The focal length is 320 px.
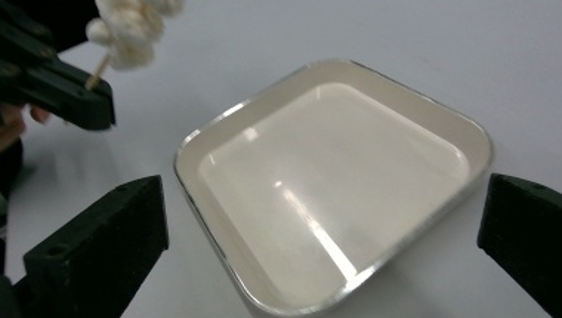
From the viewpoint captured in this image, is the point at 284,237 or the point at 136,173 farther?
the point at 136,173

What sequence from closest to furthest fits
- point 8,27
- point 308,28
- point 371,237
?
point 371,237, point 8,27, point 308,28

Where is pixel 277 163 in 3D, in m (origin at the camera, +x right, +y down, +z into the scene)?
(-0.002, 0.003, 0.210)

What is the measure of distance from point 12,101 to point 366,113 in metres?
0.206

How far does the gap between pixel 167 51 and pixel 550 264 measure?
393 millimetres

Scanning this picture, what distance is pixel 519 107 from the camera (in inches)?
7.66

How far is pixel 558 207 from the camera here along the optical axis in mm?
65

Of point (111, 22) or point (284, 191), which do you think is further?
point (284, 191)

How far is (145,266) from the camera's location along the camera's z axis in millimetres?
79

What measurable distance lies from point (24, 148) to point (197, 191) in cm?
21.3

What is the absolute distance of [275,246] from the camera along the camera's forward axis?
0.557 ft

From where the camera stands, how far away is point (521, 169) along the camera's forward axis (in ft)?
0.546

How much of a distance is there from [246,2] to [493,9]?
285 mm

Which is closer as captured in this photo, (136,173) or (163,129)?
(136,173)

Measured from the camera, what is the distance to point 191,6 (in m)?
0.466

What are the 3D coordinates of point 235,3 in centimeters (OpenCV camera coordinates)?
(-6.0, -20.6, 43.0)

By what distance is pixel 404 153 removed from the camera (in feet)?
0.623

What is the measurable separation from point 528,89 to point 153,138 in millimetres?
275

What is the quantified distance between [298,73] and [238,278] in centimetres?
16.0

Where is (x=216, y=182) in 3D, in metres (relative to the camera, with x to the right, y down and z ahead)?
(-0.042, 0.016, 0.212)

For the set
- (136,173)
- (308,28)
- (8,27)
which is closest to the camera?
(8,27)

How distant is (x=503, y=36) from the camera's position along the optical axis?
246 millimetres

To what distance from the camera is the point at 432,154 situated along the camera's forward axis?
18.4 cm
